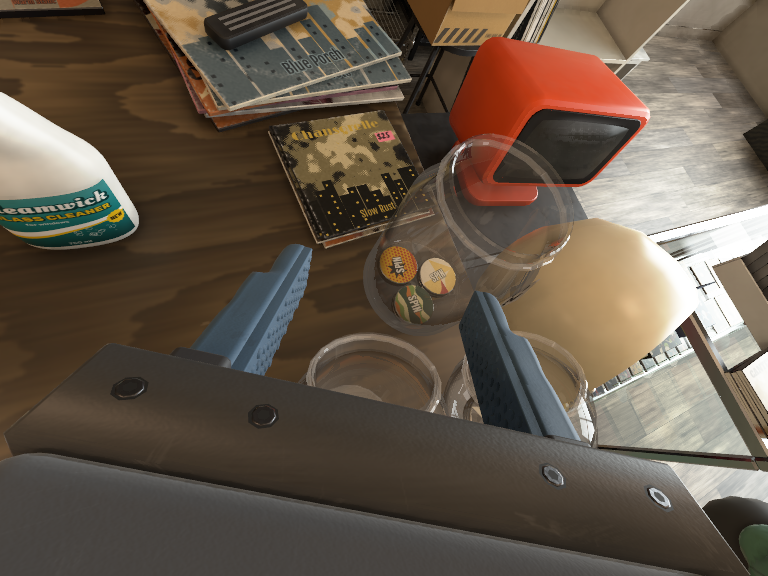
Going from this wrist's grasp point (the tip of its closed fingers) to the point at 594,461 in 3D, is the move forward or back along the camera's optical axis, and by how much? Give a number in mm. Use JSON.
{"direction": "back", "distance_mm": 86}

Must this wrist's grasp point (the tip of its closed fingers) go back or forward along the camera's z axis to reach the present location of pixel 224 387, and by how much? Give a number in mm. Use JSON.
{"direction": "back", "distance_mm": 93}

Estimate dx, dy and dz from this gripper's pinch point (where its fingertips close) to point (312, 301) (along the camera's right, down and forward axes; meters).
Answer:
(-0.092, 0.017, 0.289)

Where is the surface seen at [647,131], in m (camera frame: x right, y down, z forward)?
(2.043, -1.214, 2.735)

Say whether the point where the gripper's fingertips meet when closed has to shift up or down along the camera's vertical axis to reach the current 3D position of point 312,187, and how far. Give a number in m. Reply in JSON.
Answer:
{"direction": "up", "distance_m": 0.137}

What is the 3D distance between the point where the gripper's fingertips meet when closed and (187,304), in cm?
33.2

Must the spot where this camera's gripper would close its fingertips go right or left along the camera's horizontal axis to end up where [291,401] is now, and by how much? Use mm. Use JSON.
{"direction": "left", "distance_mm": 18}

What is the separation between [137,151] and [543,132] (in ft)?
2.109

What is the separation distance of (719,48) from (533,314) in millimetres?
5295

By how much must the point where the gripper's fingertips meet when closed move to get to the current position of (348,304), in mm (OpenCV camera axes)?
(-48, 21, 302)

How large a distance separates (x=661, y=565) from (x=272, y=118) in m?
0.584

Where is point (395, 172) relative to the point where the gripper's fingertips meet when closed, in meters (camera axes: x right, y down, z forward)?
(0.015, -0.174, 0.379)

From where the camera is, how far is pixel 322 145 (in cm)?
50.7

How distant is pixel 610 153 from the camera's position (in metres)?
0.752

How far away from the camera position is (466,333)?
146mm

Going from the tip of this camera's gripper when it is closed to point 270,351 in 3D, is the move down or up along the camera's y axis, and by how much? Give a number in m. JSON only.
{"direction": "down", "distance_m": 0.019}

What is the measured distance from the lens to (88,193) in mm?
316

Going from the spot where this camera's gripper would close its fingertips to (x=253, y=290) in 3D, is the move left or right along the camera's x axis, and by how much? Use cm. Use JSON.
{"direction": "left", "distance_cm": 4.2}

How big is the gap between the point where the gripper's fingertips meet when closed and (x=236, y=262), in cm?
33.3

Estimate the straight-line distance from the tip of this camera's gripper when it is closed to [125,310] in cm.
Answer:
35.8
